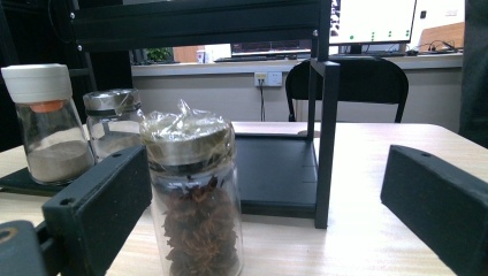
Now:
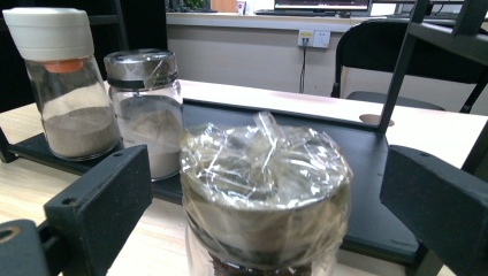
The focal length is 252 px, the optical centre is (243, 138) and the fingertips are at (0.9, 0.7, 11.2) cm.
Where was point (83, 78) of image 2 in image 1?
[63, 117]
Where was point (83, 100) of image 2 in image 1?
[61, 136]
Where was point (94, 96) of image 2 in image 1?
[72, 130]
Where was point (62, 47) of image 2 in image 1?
[46, 92]
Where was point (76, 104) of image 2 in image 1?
[56, 139]
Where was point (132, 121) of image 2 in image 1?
[105, 146]
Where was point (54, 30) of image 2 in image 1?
[41, 79]
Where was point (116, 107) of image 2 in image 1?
[92, 132]
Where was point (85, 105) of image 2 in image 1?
[63, 140]
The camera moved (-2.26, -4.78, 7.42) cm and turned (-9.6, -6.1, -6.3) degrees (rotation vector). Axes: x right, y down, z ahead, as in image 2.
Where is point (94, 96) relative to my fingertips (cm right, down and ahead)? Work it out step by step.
In image 1: (72, 130)
Lens distortion: small
With the camera's turn undone = (72, 130) rotated by (9.6, 6.1, 6.3) degrees = (109, 72)
Parallax in y = 72 − 96 = -24 px
Pixels from centre = 72 − 138 = -66 px
Depth = (focal length × move down − pixels from centre × move ahead) ÷ parallax = (252 × (-4.78) − (-66) × 7.42) ÷ (-24) = (-1204.56 − (-489.72)) ÷ (-24) = -714.84 ÷ (-24) = 29.8 cm
Right of the camera ≈ -17.7 cm
Down from the camera ≈ -5.1 cm
From the fingertips = (right, down, depth) − fingertips = (-17.7, -5.1, 29.8) − (0.9, 0.7, 11.2) = (-18.6, -5.8, 18.6) cm
Would closing now pinch that exact spot? no
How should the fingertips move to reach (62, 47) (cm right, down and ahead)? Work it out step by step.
In image 1: (46, 92)
Lens distortion: small
With the camera's turn undone = (46, 92) rotated by (9.6, 6.1, 6.3) degrees = (86, 32)
Parallax in x = 86 − 62 = 24 px
Pixels from centre = 86 − 243 = -157 px
Depth = (focal length × move right − pixels from centre × move ahead) ÷ parallax = (252 × (-2.26) − (-157) × 7.42) ÷ 24 = (-569.52 − (-1164.94)) ÷ 24 = 595.42 ÷ 24 = 24.8 cm
Right of the camera ≈ -18.0 cm
Down from the camera ≈ -9.1 cm
From the fingertips = (right, down, depth) − fingertips = (-18.0, -9.1, 24.8) − (0.9, 0.7, 11.2) = (-18.9, -9.8, 13.6) cm
Would closing now pinch that exact spot? no
